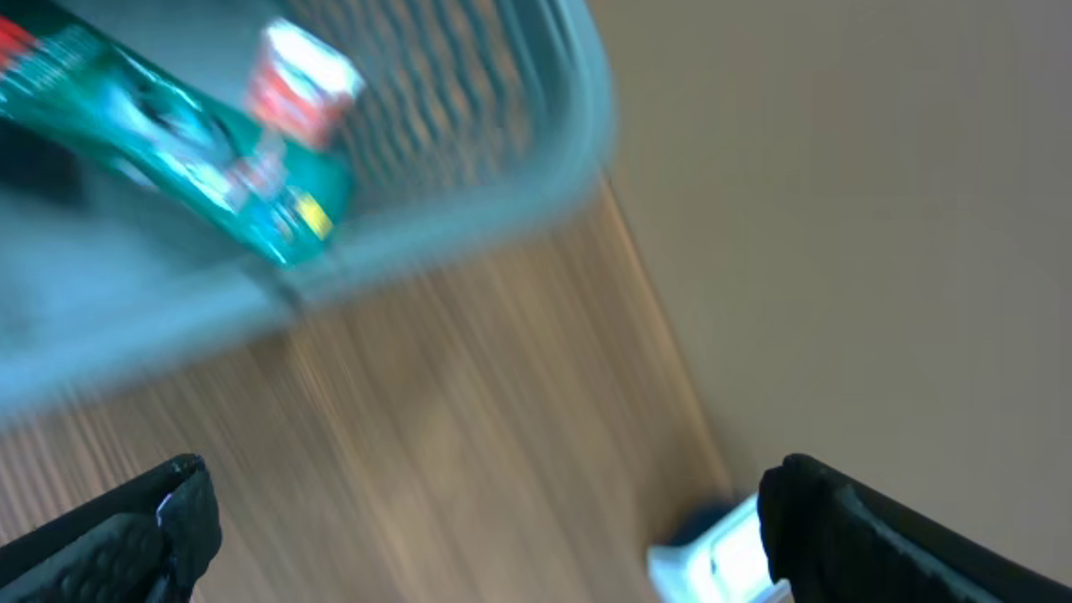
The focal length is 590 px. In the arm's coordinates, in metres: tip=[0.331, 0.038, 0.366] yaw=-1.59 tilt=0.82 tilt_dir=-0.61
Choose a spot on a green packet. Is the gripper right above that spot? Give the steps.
Green packet: pixel (193, 155)
Where the gripper would land: (221, 411)
Gap right in the image ≈ -0.039 m
Gap up in the image ≈ 0.162 m
Image right, in the arm's axes = (cos(yaw), sin(yaw)) = (cos(-1.59), sin(-1.59)) = (-0.019, -1.000)
Image up, in the arm's axes = (-sin(yaw), cos(yaw)) = (1.000, -0.019)
Move = gap right × image right + gap up × image up = -0.039 × (-0.019, -1.000) + 0.162 × (1.000, -0.019) = (0.163, 0.036) m
New position = tip + move = (0.331, 0.038) + (0.163, 0.036) = (0.494, 0.074) m
Length of the move = √(0.163² + 0.036²) = 0.167 m
Lined up (within 0.02 m)? 0.167 ≥ 0.02, so no
